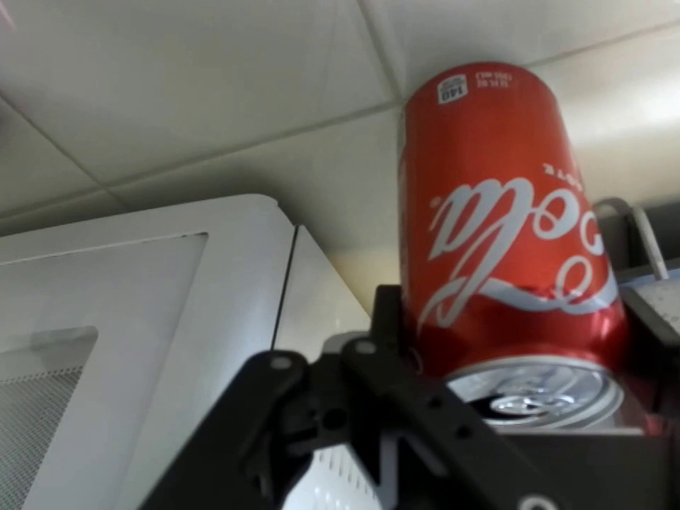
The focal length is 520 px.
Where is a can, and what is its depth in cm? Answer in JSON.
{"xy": [513, 317], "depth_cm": 12.6}
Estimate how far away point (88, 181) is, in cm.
24.6
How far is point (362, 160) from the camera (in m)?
0.231
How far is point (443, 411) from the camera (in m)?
0.092
